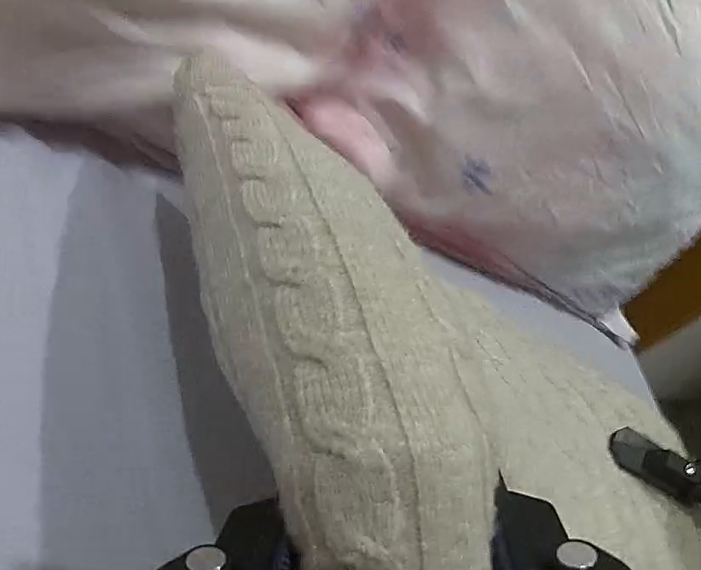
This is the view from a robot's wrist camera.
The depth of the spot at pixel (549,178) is 332 mm.
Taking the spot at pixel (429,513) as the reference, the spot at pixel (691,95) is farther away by 236 mm.
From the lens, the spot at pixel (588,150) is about 323 mm away.
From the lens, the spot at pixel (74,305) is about 164 mm away.
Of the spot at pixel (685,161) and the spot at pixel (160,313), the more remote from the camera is the spot at pixel (685,161).
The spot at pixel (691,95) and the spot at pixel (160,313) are 387 mm apart.
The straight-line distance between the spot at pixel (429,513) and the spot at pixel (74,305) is 139 mm.
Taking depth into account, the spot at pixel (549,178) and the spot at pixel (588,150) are 35 mm apart.
